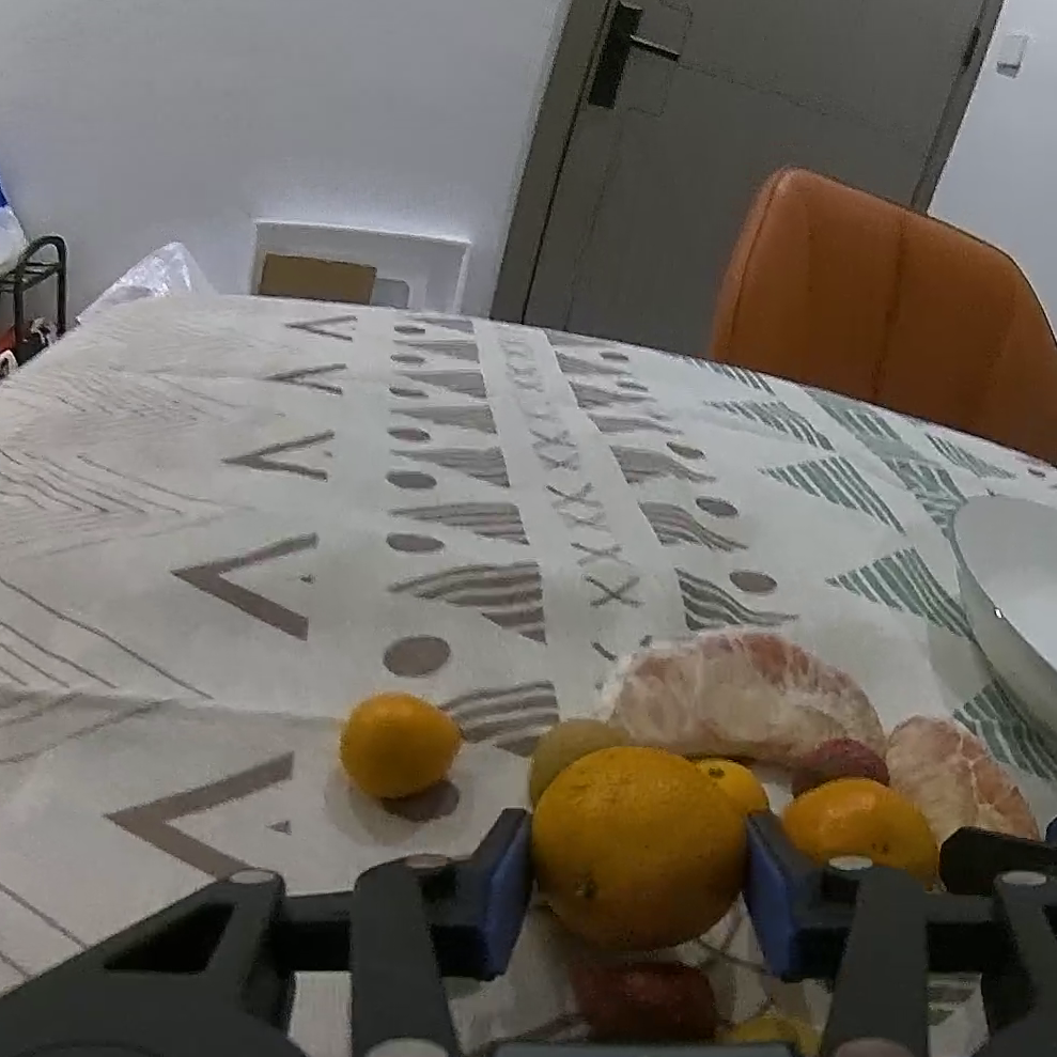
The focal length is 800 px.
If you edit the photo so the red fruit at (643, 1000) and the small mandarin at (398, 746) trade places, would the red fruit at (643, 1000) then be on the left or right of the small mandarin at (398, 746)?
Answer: Left.
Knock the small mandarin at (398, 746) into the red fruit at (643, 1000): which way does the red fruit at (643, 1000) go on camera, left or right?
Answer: Right.
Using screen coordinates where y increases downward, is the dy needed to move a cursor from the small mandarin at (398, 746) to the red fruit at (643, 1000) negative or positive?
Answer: Positive.
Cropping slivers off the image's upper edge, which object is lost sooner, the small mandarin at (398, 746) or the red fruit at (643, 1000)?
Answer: The small mandarin.
